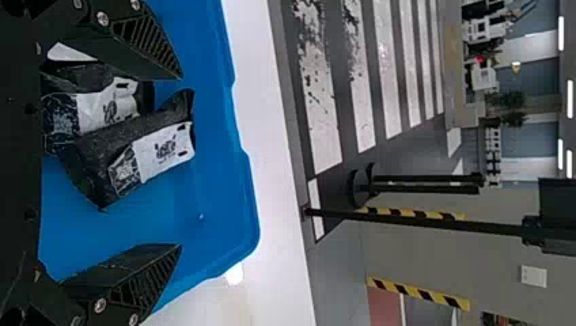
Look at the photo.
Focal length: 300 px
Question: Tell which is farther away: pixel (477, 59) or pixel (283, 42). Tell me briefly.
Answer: Pixel (477, 59) is farther.

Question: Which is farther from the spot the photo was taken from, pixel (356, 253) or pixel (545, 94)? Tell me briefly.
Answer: Pixel (545, 94) is more distant.

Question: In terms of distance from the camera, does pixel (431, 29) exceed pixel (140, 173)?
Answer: Yes

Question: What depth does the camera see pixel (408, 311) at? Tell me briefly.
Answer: About 3.57 meters.

